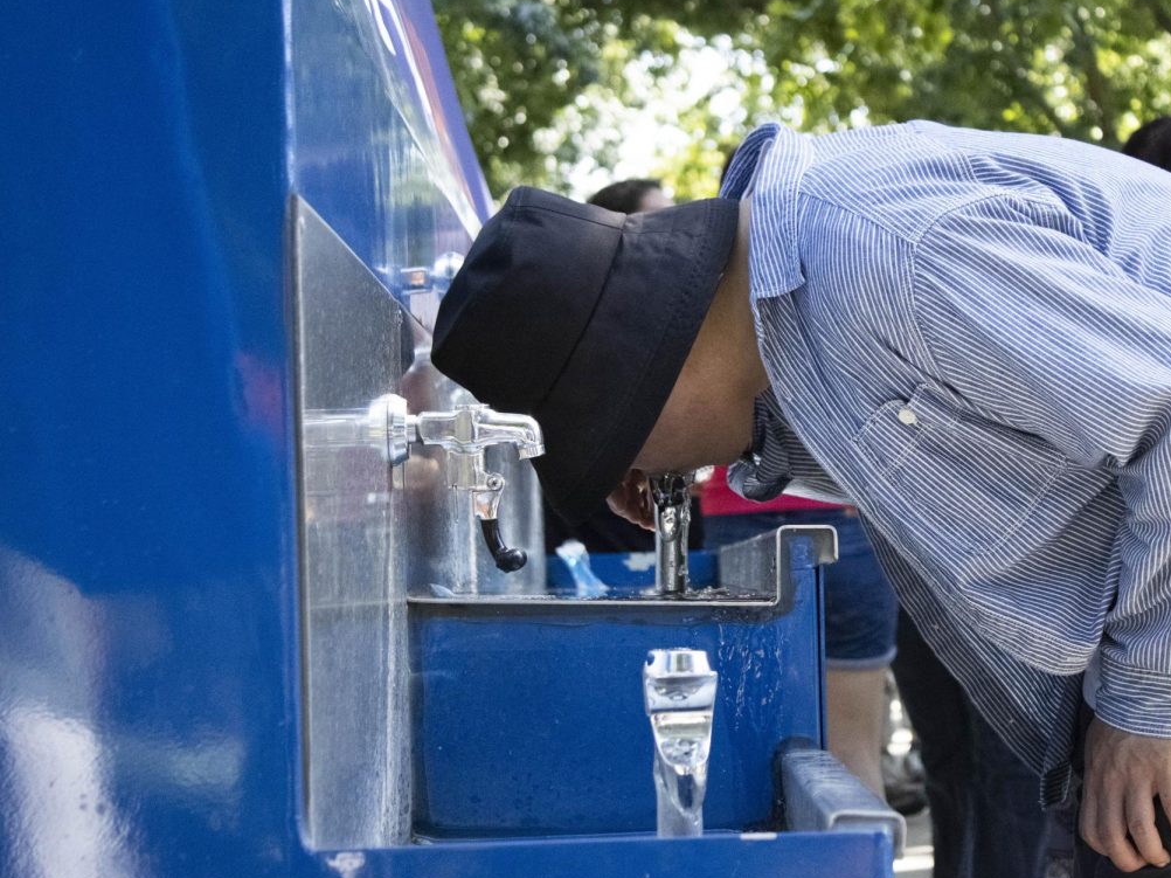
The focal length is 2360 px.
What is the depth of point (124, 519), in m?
1.75
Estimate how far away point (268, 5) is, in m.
1.76
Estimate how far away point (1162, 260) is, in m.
2.13
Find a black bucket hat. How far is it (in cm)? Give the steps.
Pixel: (582, 325)
Opposite edges: (540, 482), (636, 213)
Size in the image = √((636 - 540)² + (482 - 213)²) = 286 px
True size ≈ 26.9 cm
Distance = focal length × true size / size in the image = 2360 × 26.9 / 286 = 222.0 cm
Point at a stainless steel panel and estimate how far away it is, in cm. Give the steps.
Pixel: (352, 552)
Opposite edges: (307, 205), (364, 844)
Size in the image = √((364 - 307)² + (844 - 205)²) = 642 px
True size ≈ 52.0 cm
Distance = focal length × true size / size in the image = 2360 × 52.0 / 642 = 191.2 cm
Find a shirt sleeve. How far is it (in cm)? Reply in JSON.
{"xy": [1120, 421], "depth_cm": 199.1}
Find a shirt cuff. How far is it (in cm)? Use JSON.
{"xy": [1155, 702], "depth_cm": 211.5}
